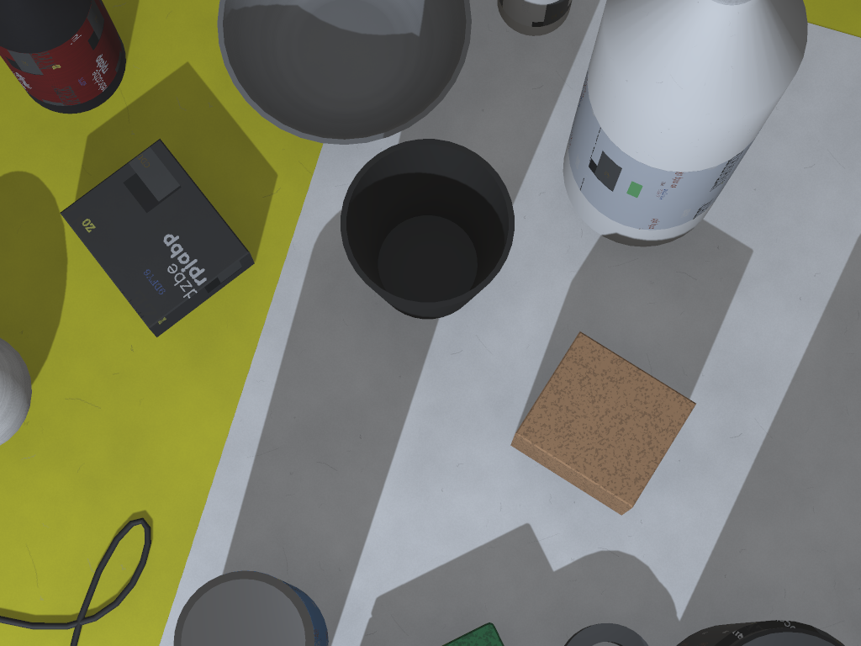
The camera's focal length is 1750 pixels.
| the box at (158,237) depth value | 94.4 centimeters |
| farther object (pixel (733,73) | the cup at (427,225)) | the cup at (427,225) |
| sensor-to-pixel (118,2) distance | 99.9 centimeters |
